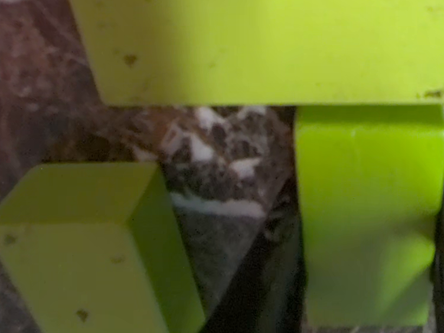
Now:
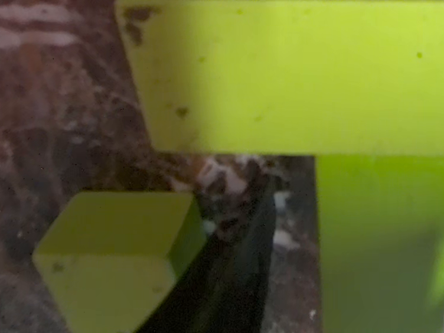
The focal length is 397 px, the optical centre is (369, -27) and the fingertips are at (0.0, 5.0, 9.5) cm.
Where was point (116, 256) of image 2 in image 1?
[73, 223]
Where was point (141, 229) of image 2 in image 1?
[98, 196]
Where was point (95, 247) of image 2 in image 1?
[52, 216]
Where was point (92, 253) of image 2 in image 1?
[46, 222]
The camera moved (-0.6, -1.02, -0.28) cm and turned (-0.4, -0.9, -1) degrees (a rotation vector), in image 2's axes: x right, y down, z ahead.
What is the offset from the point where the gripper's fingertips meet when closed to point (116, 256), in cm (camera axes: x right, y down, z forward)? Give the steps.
Match in image 1: (73, 223)
Lens distortion: small
Corrected for the turn = (73, 223) rotated by (0.4, 0.9, 1) degrees = (80, 211)
Disparity in y = 211 - 256 = -45 px
Pixels from centre = 211 - (-27) = 238 px
Depth = (focal length · move down - pixels from centre · move ahead) / disparity = (397 · (-1.02) - 238 · (-0.28)) / (-45) = (-404.94 - (-66.64)) / (-45) = -338.3 / (-45) = 7.5 cm
Right of the camera ≈ -4.8 cm
Down from the camera ≈ 5.0 cm
Offset = (right, down, depth) - fingertips = (-4.8, 5.0, 7.5) - (0.0, 5.0, 9.5) = (-4.8, 0.0, -2.0) cm
Would closing now pinch that exact spot? maybe
